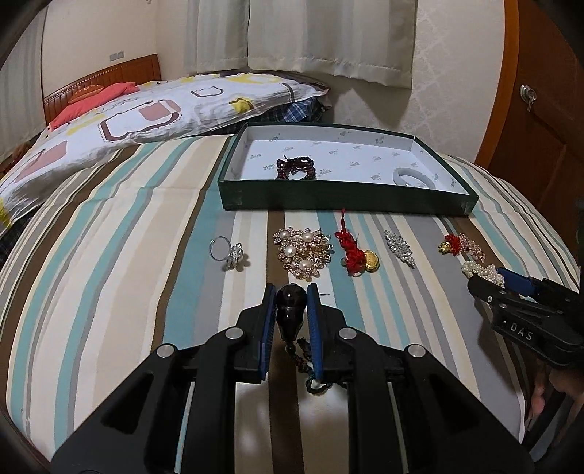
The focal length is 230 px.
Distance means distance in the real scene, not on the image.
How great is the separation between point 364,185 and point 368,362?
183mm

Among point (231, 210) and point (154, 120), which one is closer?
point (231, 210)

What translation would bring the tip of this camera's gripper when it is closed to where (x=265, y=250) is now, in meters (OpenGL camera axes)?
(-0.021, 0.022, -0.058)

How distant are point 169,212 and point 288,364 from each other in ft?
0.638

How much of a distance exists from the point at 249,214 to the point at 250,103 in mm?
621

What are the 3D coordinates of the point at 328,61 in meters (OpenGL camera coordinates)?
(0.157, 0.732, -0.725)

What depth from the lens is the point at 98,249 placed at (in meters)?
0.172

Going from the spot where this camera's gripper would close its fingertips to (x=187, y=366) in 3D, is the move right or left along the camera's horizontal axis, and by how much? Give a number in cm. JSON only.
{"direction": "left", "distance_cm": 3.5}

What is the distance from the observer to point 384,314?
149mm

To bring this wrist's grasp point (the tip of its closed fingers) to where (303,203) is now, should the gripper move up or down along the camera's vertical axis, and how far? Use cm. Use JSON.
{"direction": "up", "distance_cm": 6.7}

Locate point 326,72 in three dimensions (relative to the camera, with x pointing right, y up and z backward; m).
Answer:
(0.148, 0.694, -0.768)

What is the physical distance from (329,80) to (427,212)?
2.968 feet

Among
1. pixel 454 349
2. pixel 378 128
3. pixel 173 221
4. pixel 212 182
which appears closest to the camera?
pixel 454 349

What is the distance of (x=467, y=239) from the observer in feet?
0.673

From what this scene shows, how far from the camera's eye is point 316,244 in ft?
0.613

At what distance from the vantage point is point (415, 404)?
0.042 metres

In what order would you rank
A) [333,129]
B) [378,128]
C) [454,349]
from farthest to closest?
[378,128]
[333,129]
[454,349]

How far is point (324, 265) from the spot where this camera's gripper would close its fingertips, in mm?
58

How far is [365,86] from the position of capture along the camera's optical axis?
75.9 centimetres

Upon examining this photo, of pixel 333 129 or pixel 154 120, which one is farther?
pixel 154 120

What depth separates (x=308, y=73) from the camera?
2.834 ft

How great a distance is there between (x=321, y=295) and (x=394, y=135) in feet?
1.188

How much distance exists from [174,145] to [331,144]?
29.6 centimetres

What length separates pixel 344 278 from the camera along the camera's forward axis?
17.2 cm

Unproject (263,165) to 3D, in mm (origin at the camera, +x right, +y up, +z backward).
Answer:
(-38, 97, -300)

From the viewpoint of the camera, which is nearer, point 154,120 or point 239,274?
point 239,274

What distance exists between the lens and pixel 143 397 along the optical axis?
1.66 inches
